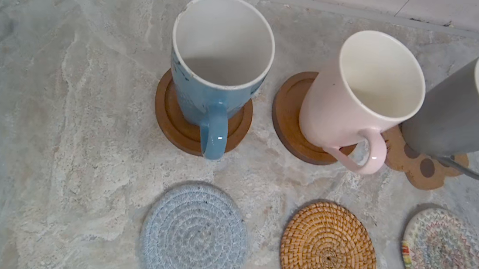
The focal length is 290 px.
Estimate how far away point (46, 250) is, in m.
0.27
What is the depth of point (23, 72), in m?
0.31
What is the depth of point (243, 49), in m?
0.26
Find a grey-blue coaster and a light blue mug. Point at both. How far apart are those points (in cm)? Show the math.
Grey-blue coaster: pixel (195, 230), depth ≈ 29.1 cm
Light blue mug: pixel (224, 41), depth ≈ 27.0 cm
Difference across the image ≈ 16.9 cm
Depth difference = 29.1 - 27.0 = 2.1 cm
Distance = √(difference across the image² + depth difference²) = √(16.9² + 2.1²) = 17.0 cm
